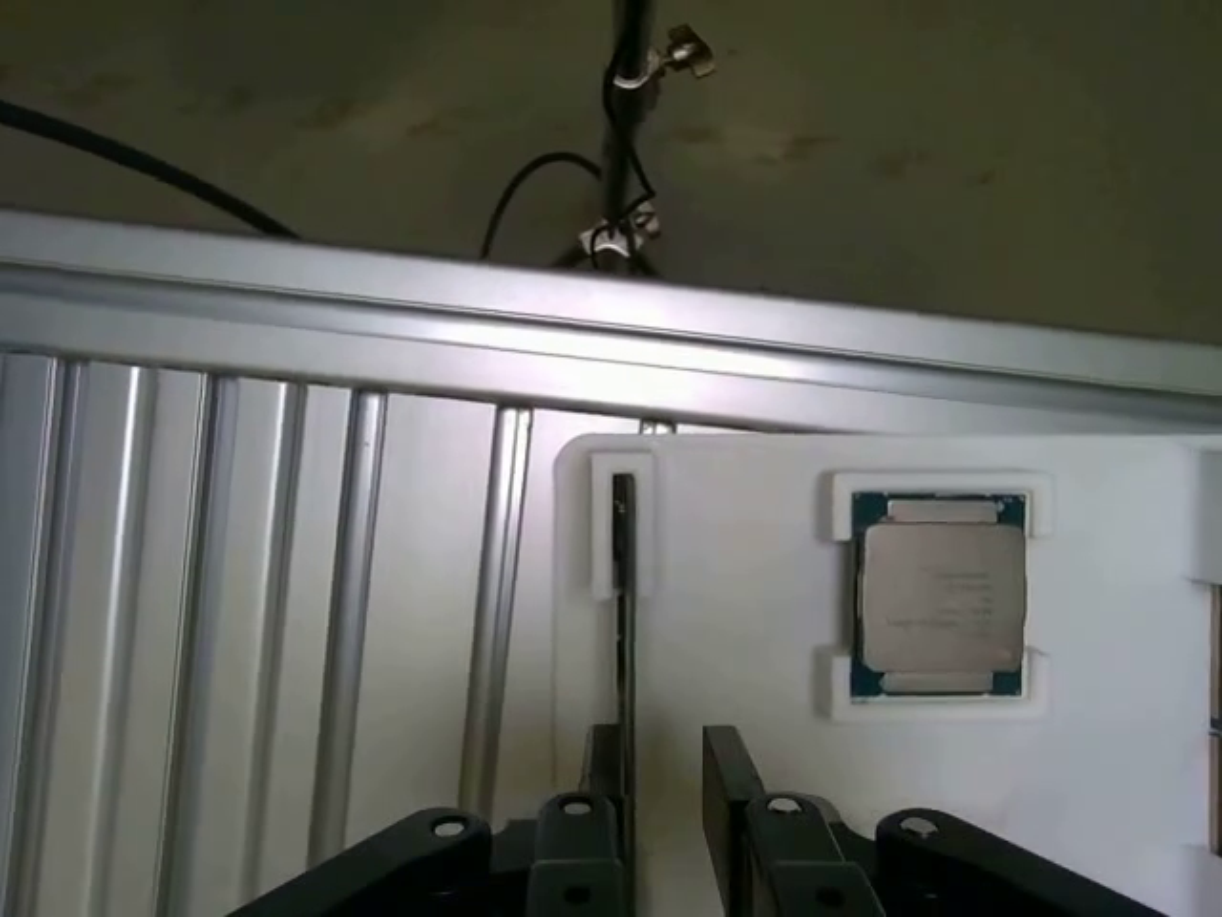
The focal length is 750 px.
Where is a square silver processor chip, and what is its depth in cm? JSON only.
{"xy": [944, 587], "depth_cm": 18.9}
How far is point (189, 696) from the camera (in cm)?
20.5
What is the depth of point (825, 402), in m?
0.209
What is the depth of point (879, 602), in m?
0.189
